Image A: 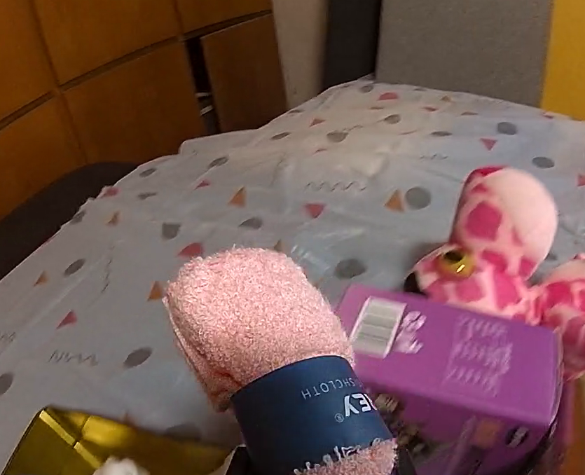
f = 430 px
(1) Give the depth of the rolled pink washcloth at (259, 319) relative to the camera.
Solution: 11.7 centimetres
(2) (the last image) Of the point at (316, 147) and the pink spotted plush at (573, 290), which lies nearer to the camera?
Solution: the pink spotted plush at (573, 290)
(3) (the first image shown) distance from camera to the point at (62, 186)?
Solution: 76.2 centimetres
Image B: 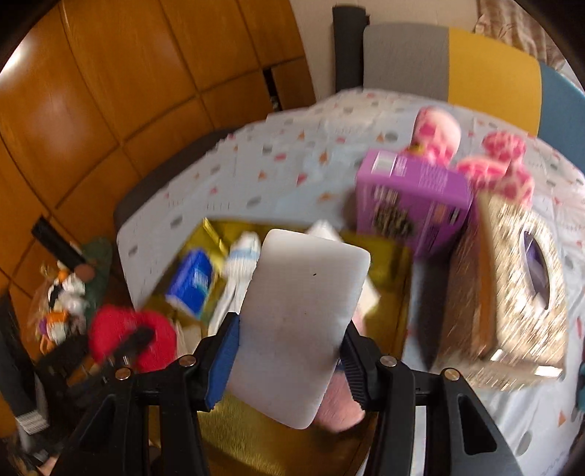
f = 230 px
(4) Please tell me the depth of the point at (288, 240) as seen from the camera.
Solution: 11.8 centimetres
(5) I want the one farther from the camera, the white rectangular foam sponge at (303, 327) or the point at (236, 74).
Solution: the point at (236, 74)
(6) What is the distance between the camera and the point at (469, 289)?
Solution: 14.0 centimetres
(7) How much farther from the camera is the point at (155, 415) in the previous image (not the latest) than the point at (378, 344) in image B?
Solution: 10.6 centimetres
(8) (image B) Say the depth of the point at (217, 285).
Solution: 28.0 centimetres
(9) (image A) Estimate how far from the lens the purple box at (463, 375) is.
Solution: 17.7 centimetres
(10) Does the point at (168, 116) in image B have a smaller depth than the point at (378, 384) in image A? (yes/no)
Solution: no
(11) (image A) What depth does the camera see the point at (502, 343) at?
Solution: 18.7 centimetres
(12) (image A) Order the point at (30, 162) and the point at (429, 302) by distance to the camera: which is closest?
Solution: the point at (429, 302)
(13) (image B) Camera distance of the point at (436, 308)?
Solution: 20.2 centimetres
